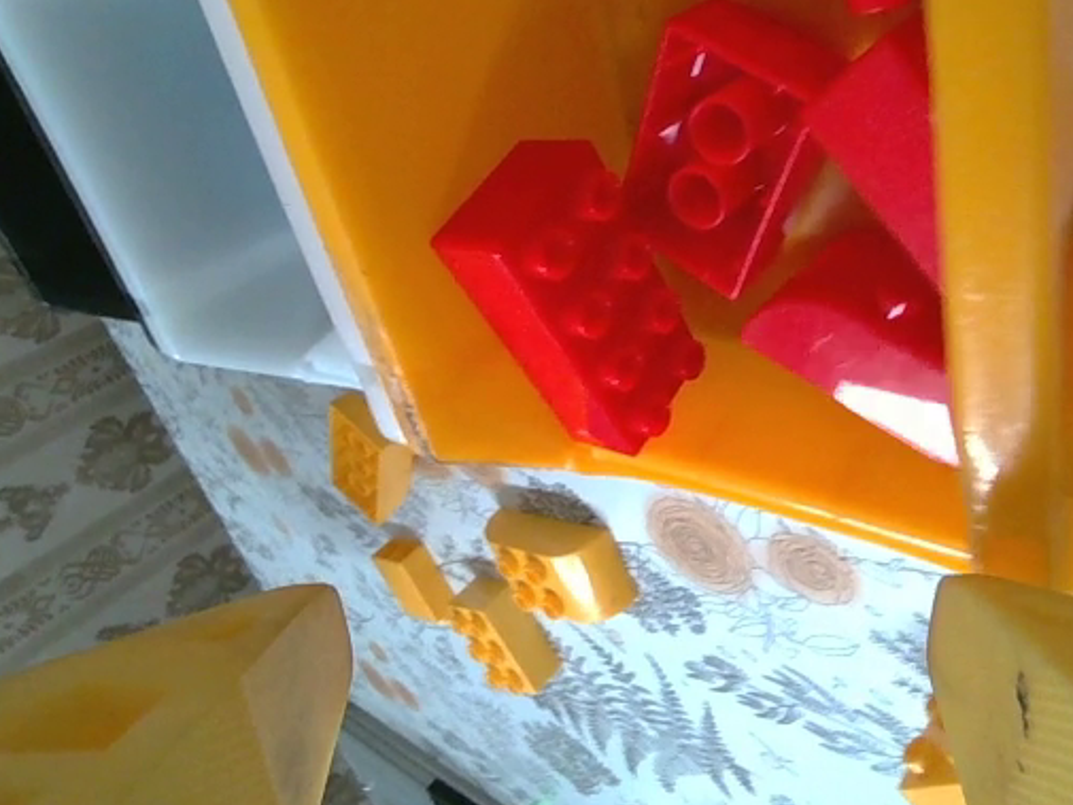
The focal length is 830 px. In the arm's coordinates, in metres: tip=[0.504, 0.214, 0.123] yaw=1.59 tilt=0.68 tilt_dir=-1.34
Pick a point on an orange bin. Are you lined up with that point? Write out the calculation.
Orange bin: pixel (392, 47)
Going straight down, the gripper lands at: (886, 336)
Offset right in the image ~ -0.086 m
Offset up in the image ~ 0.041 m
Image right, in the arm's axes = (cos(yaw), sin(yaw)) = (cos(1.59), sin(1.59)) = (-0.019, 1.000)
Image up, in the arm's axes = (-sin(yaw), cos(yaw)) = (-1.000, -0.019)
Move = offset right * image right + offset up * image up = -0.086 * (-0.019, 1.000) + 0.041 * (-1.000, -0.019) = (-0.039, -0.087) m
New position = tip + move = (0.504, 0.214) + (-0.039, -0.087) = (0.465, 0.127) m
Distance to move = sqrt((-0.039)**2 + (-0.087)**2) = 0.095 m
Lined up (within 0.02 m)? 0.095 >= 0.02, so no
